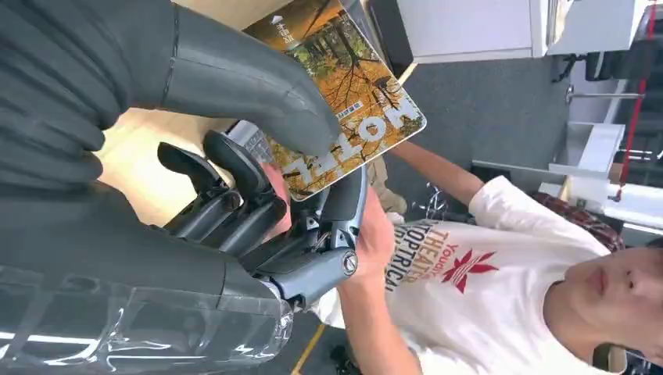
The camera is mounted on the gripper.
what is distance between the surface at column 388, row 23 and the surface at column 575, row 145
5.6 m
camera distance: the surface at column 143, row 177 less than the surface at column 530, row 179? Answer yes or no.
yes
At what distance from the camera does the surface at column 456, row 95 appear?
2.4 m
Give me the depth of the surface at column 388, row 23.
0.7 m
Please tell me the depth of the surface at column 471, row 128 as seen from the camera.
2.7 m
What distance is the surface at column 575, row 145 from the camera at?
5.0 m
